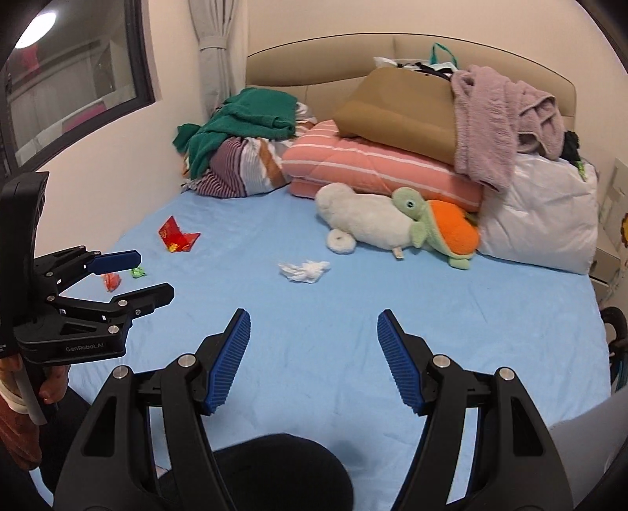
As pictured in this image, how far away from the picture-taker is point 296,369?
37.4 cm

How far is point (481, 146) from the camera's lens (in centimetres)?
40.4

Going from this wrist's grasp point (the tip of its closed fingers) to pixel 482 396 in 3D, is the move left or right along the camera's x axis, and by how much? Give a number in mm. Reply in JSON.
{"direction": "right", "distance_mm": 59}

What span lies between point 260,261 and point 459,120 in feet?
2.031

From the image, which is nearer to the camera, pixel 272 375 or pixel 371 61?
pixel 272 375

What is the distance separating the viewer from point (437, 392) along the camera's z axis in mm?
62

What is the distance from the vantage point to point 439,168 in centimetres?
53.1

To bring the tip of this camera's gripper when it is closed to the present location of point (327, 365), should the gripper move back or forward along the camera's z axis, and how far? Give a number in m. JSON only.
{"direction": "forward", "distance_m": 0.246}

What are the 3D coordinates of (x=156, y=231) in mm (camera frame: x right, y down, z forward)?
(-598, -80, 784)

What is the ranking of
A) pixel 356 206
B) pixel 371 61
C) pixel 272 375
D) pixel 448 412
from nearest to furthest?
1. pixel 448 412
2. pixel 272 375
3. pixel 356 206
4. pixel 371 61

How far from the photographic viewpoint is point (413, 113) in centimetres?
52.7

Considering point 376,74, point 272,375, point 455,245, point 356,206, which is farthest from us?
point 376,74

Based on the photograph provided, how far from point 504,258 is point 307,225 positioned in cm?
56.0

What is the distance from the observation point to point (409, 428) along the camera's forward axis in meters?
0.274

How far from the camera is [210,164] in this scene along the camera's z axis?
84.1 cm

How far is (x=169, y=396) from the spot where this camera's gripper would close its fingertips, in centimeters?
8.7

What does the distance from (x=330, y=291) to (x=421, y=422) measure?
315 millimetres

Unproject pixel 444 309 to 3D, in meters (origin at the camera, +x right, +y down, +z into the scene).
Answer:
(0.265, 0.115, 0.428)

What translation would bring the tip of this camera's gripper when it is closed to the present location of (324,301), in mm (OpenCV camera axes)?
(21, 62, 350)

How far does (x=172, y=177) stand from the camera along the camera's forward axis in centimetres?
99.1

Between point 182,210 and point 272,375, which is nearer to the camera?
point 272,375

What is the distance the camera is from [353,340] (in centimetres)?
40.6

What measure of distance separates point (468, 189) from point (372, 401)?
527 mm

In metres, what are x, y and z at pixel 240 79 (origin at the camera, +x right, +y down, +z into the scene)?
(-0.405, -0.956, 1.041)

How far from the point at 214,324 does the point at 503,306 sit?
627 mm

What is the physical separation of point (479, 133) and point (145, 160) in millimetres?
1211

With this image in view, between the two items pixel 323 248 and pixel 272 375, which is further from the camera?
pixel 323 248
